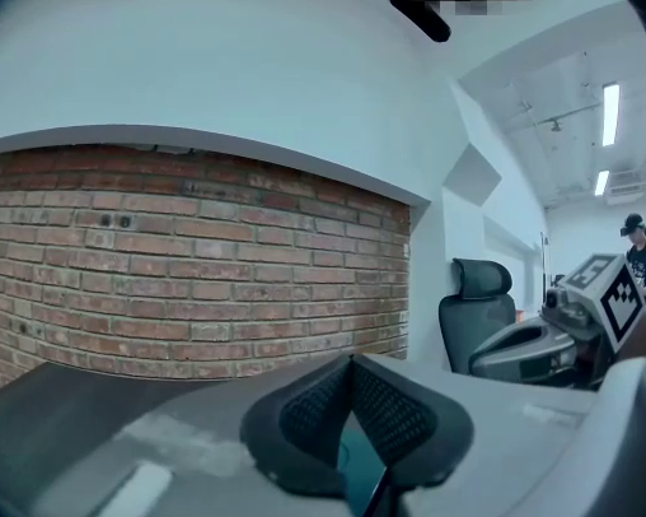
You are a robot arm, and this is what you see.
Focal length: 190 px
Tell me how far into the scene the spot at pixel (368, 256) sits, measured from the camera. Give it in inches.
The spot at pixel (368, 256) sits about 28.8 in away.
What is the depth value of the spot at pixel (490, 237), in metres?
Looks like 1.247 m.
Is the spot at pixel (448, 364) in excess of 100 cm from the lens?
no
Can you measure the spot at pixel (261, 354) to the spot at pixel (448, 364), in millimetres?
It comes to 683 mm.
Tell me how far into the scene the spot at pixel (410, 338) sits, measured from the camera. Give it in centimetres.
Estimated at 78.3 cm.
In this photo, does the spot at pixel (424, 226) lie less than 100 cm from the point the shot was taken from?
yes
